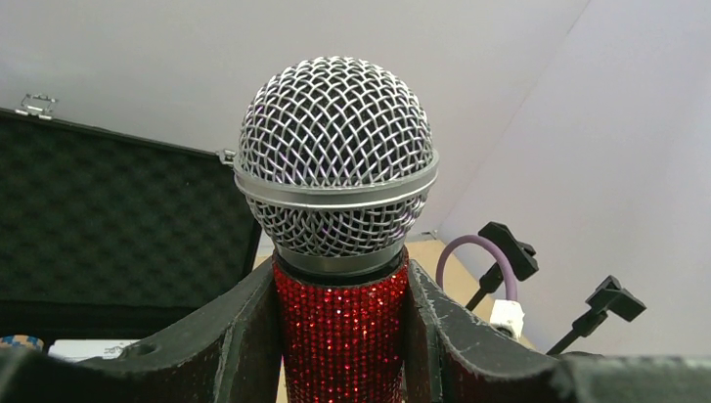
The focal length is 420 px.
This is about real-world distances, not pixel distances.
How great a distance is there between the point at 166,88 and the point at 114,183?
0.410ft

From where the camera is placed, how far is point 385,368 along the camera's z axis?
33mm

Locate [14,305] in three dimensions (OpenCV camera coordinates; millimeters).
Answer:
(-354, 108, 441)

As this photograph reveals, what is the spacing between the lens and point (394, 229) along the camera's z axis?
0.090 metres

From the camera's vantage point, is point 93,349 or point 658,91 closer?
point 93,349

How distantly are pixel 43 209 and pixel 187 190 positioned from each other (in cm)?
13.7

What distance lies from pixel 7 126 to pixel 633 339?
919 millimetres

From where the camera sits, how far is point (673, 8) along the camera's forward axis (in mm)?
665

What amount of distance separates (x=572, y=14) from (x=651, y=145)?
0.284 metres

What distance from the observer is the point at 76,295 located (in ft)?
1.538

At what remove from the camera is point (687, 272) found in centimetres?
65.2

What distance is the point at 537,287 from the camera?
0.848 metres

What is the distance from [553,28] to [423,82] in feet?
0.968

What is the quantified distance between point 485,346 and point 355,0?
0.551 m

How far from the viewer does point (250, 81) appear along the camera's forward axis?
0.539m

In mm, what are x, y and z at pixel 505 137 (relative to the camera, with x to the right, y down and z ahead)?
(326, -140, 905)

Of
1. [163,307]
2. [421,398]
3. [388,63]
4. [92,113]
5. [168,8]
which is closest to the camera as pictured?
[421,398]

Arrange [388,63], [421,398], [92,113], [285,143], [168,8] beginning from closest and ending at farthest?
[421,398]
[285,143]
[168,8]
[92,113]
[388,63]

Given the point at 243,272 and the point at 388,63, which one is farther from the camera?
the point at 388,63

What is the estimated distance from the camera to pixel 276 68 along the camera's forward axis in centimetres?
54.6

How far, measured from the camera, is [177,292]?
51.3cm

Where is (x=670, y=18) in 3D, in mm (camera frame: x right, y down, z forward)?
(518, -302, 668)

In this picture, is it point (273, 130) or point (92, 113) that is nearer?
point (273, 130)
